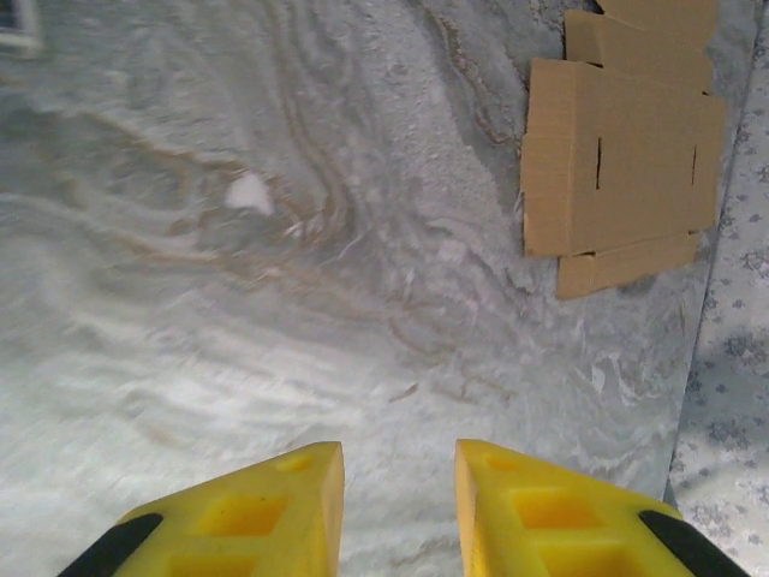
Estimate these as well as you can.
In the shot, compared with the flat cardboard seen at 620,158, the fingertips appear lower.
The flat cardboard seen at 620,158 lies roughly 38.0 cm from the fingertips.
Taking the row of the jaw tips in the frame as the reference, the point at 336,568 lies below it.
